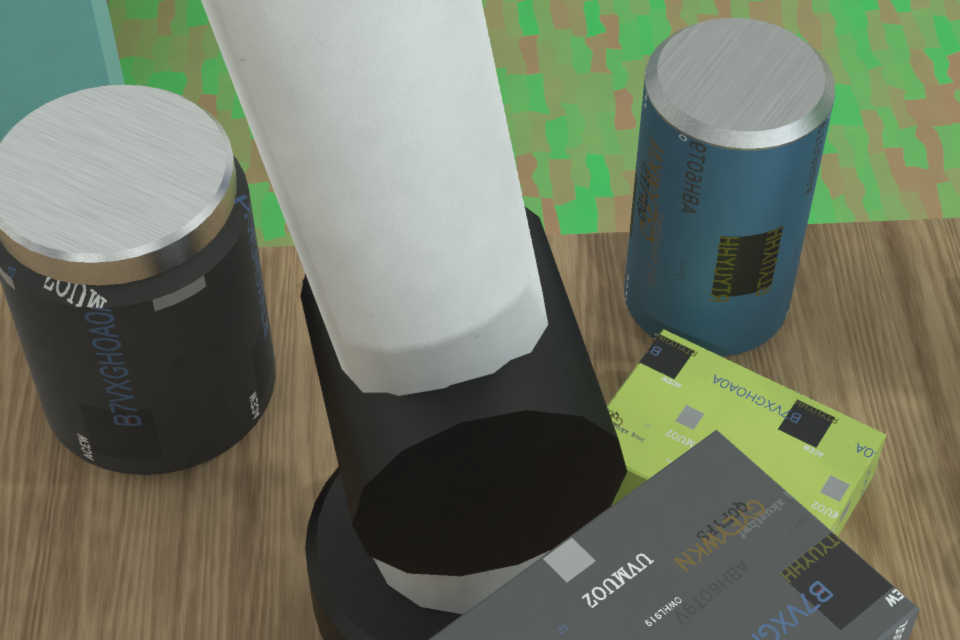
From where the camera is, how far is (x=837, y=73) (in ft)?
7.081

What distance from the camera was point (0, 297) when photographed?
2.259 feet

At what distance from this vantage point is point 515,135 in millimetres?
2089

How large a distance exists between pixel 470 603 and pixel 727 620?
213mm

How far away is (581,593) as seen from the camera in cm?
35.3

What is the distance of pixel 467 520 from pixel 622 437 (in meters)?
0.133

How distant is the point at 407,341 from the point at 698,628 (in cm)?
12.9

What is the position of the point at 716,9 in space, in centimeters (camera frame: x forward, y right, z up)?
(223.6, 30.9, 40.6)

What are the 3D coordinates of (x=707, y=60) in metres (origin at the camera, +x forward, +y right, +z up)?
(0.597, 0.079, 0.090)

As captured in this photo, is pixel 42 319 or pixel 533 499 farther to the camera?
pixel 42 319

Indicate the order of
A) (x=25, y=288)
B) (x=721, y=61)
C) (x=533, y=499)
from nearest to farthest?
(x=533, y=499)
(x=25, y=288)
(x=721, y=61)

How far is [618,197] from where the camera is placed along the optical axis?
202.2 cm

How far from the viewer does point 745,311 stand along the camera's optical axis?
64.3cm

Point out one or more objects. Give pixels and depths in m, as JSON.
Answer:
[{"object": "can", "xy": [725, 181], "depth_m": 0.588}]

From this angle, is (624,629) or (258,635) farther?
(258,635)

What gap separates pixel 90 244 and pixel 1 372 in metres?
0.143

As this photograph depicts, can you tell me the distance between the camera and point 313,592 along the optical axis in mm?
569

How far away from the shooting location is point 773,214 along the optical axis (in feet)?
1.982
